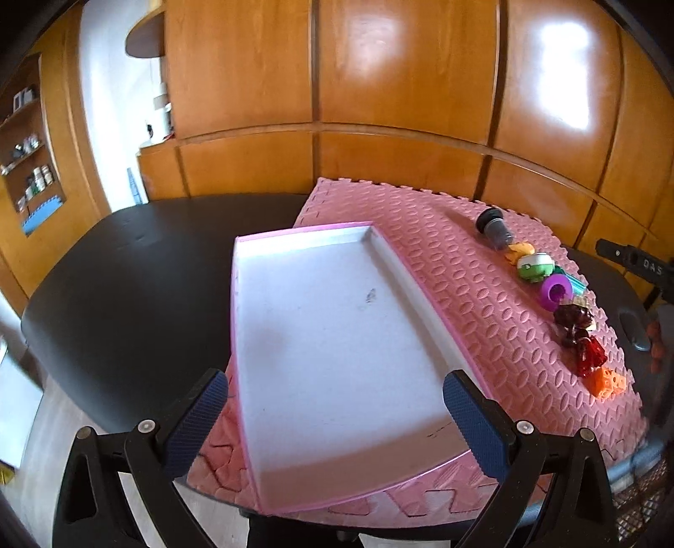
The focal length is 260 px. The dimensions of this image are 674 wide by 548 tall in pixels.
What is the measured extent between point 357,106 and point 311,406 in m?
0.526

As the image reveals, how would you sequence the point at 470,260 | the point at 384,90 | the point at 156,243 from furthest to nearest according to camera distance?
the point at 156,243, the point at 384,90, the point at 470,260

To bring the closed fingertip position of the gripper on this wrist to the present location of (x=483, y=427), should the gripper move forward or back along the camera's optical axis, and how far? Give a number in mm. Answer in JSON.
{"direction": "back", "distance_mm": 61}

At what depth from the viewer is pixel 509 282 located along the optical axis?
31.9cm

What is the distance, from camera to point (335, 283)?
0.293 metres

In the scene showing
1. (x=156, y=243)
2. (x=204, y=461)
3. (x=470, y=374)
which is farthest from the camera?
(x=156, y=243)

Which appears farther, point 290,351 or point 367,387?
point 290,351

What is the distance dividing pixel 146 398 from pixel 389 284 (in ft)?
1.009

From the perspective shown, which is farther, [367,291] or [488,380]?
[367,291]

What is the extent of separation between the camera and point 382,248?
1.063 feet

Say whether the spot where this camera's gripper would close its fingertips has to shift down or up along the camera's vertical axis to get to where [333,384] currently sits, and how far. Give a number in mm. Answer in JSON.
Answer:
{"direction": "down", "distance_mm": 40}

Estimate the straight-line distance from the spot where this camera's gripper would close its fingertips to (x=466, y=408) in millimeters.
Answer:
70

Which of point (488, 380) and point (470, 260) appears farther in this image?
point (470, 260)

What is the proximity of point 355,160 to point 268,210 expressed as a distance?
21.7 cm

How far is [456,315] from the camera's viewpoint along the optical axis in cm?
27.1

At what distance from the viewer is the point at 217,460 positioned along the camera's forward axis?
0.156 meters

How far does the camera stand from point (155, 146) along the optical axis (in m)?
0.539

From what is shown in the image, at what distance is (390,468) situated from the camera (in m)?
0.157

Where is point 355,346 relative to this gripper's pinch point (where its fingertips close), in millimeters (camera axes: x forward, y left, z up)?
(105, -19, -13)

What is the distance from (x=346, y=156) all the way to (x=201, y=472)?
0.582m

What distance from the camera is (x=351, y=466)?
159mm

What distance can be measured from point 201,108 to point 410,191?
0.537m

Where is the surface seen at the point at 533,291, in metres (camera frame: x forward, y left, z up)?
(0.308, -0.300, 0.005)

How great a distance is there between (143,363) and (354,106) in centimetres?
56.5

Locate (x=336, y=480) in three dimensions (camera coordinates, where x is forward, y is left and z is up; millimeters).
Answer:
(151, -1, -132)

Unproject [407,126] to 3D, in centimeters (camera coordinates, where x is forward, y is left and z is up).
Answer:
(43.6, -14.8, 34.4)

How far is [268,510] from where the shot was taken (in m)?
0.129
